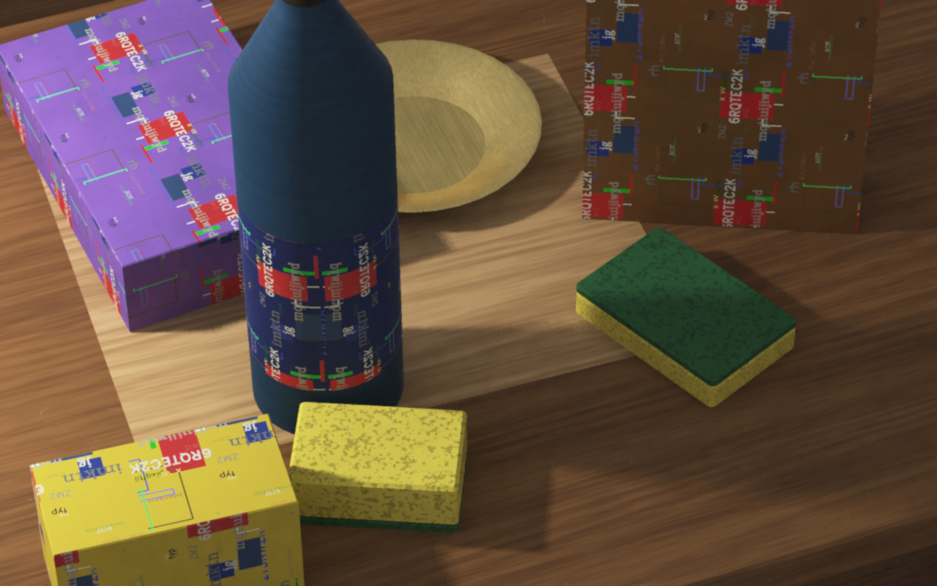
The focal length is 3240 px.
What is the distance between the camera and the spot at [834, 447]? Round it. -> about 6 ft
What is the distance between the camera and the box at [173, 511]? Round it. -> about 6 ft
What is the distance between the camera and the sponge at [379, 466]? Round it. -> about 6 ft
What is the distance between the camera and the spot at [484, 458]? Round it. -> about 6 ft
